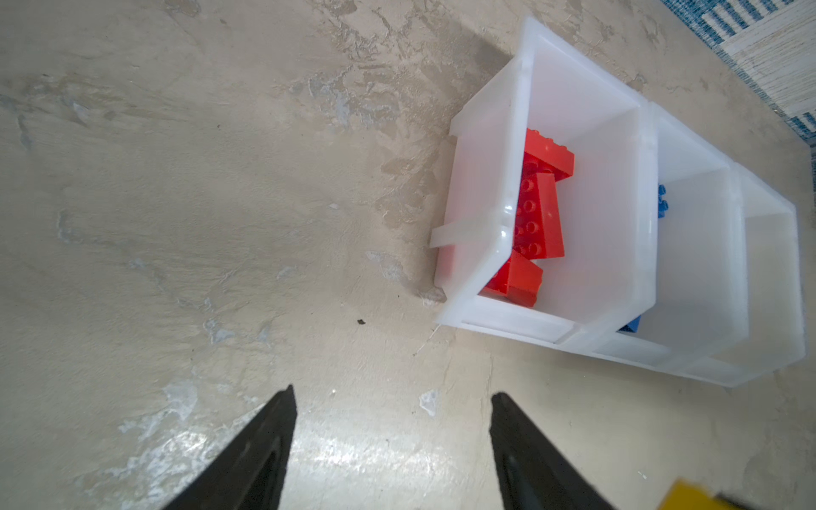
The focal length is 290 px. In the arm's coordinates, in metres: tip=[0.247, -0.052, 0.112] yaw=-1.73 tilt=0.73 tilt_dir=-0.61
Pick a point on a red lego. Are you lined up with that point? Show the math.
Red lego: at (536, 236)
Spot straight below the gripper: (335, 357)
Gap right in the picture ≈ 0.151 m
Gap up in the picture ≈ 0.081 m
Picture right, in the arm's axes = (cos(yaw), sin(yaw)) = (cos(-1.73), sin(-1.73)) = (-0.159, -0.987)
Picture up, in the arm's axes = (-sin(yaw), cos(yaw)) = (0.987, -0.159)
Move = gap right × picture right + gap up × picture up = 0.151 × (-0.159, -0.987) + 0.081 × (0.987, -0.159) = (0.056, -0.162) m
New position = tip + move = (0.247, -0.052) + (0.056, -0.162) = (0.303, -0.214) m
Distance to move = √(0.056² + (-0.162)²) = 0.171 m
Lined up (within 0.02 m)? 0.171 ≥ 0.02, so no
